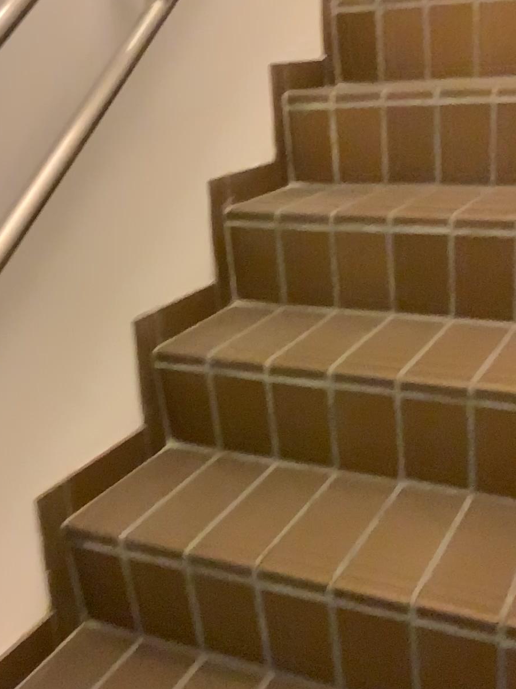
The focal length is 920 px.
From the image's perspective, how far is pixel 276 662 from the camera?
125 centimetres

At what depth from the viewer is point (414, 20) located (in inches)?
82.1

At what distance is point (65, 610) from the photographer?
139 cm

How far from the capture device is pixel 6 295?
1206 mm

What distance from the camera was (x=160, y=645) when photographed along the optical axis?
4.39ft

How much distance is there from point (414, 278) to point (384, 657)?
2.21 ft

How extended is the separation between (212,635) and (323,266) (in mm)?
686

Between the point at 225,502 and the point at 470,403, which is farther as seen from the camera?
the point at 225,502

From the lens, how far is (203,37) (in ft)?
5.29

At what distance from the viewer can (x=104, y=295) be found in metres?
1.41

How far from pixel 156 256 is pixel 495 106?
705 mm

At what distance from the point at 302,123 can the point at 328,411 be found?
0.72 meters

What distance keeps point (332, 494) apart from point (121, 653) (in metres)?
0.38

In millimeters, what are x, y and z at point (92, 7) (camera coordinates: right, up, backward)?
(-236, 478, -1315)

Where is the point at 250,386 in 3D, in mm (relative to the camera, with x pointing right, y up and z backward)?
(-11, -67, -1471)

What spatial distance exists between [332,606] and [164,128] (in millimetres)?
813

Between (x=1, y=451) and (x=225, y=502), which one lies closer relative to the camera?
(x=1, y=451)

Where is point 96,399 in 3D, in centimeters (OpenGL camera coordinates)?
(-25, -8, -142)

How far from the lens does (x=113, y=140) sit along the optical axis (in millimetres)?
1390

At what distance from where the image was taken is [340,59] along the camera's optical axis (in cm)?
209
